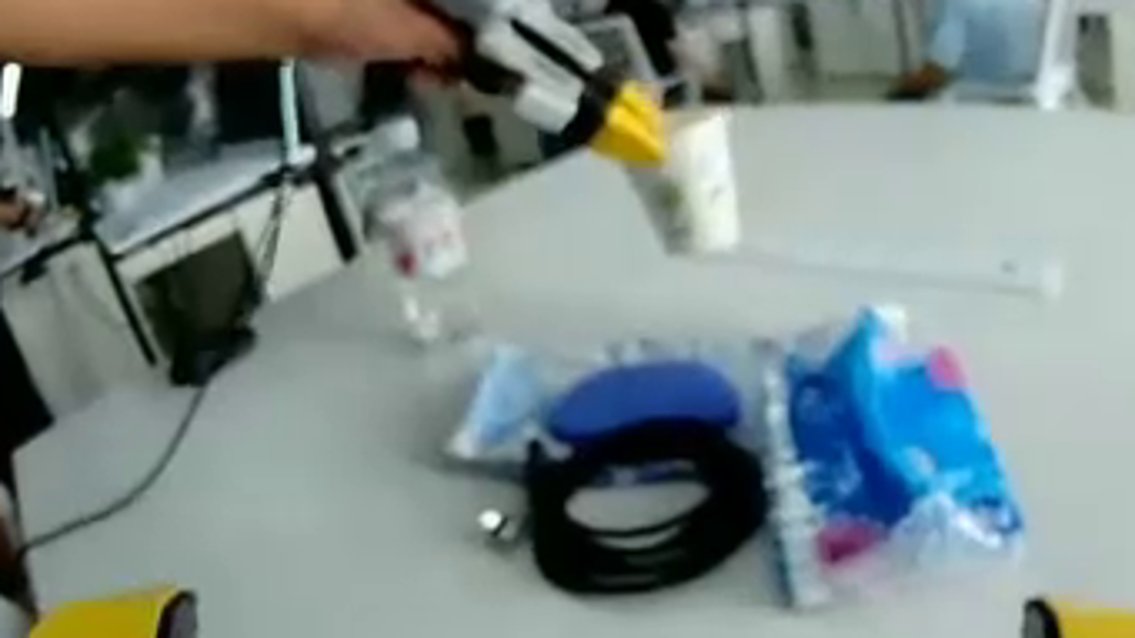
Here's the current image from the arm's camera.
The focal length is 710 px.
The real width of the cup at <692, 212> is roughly 60mm.
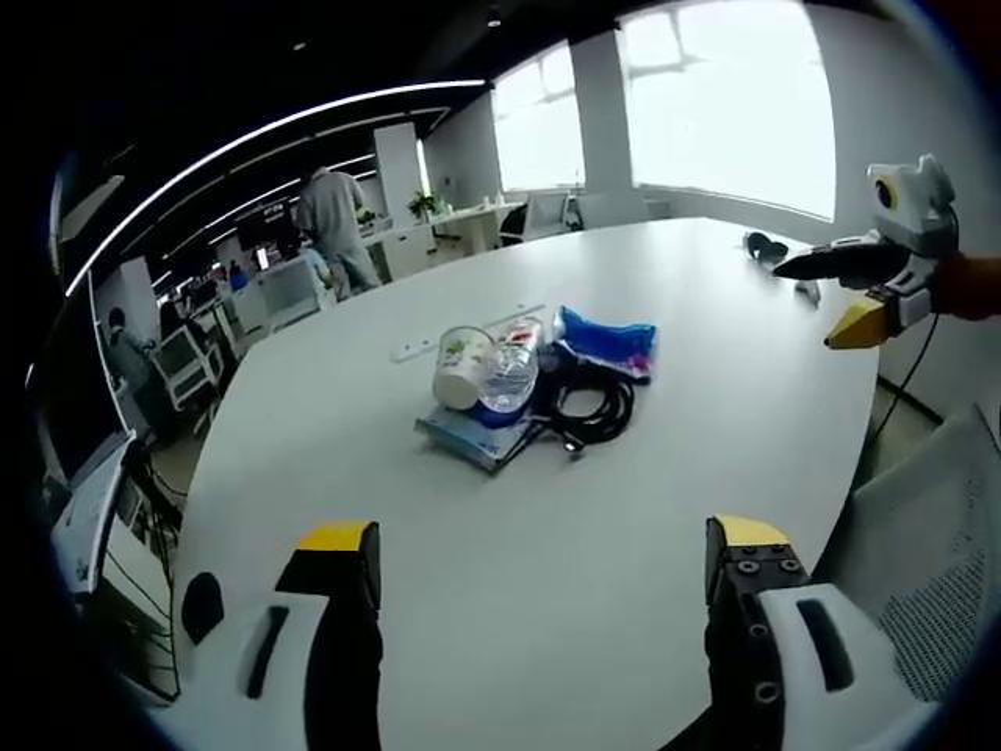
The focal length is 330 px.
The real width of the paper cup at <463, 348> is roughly 57mm.
